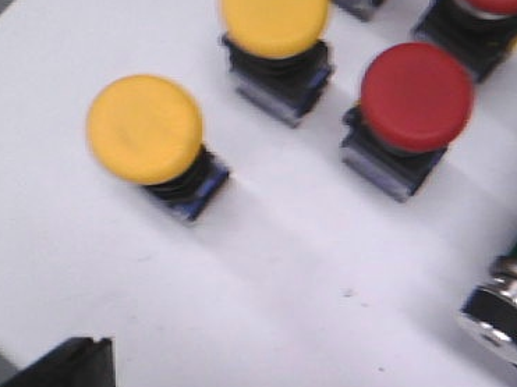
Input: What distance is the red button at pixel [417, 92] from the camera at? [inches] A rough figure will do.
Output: 9in.
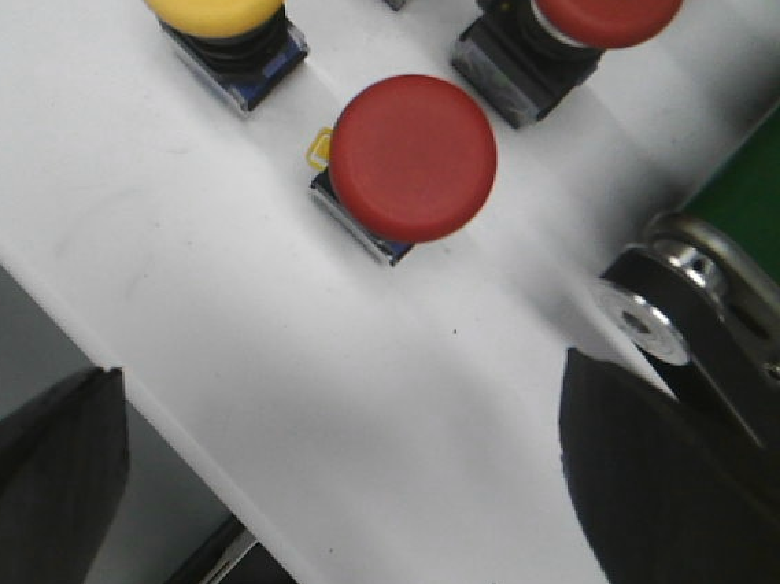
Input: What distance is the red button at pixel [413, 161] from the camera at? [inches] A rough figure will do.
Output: 6in.
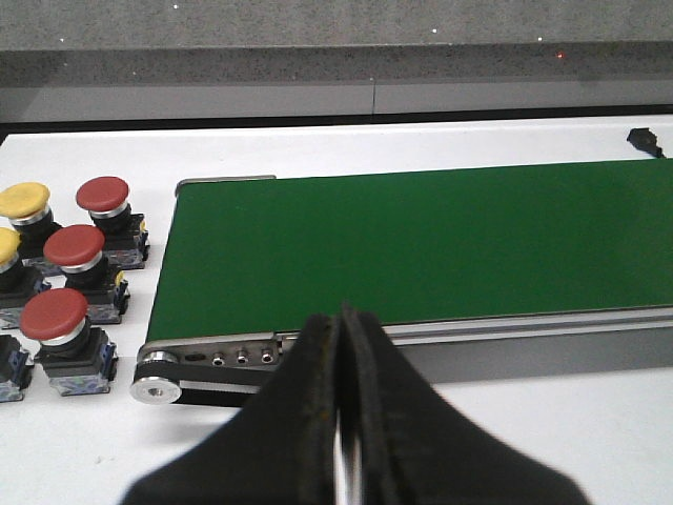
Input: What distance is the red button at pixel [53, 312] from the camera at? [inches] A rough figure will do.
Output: 12in.
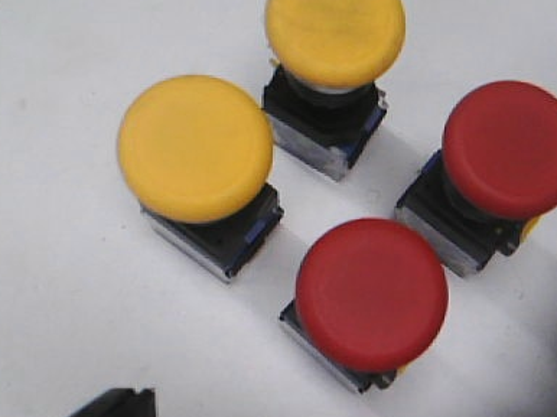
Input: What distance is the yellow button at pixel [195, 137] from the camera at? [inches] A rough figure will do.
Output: 7in.
